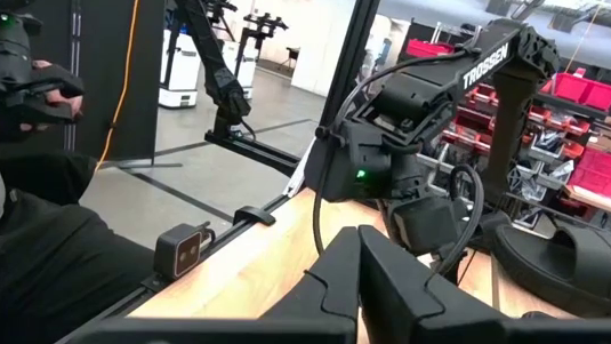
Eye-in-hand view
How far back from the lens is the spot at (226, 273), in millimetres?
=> 436 mm.
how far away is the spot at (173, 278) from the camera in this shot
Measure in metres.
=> 0.392 m.
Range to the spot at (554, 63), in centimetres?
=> 50.7 cm.
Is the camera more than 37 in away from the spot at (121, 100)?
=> Yes.
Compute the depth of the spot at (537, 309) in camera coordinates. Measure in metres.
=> 0.276 m.
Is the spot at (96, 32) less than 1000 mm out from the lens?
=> No.
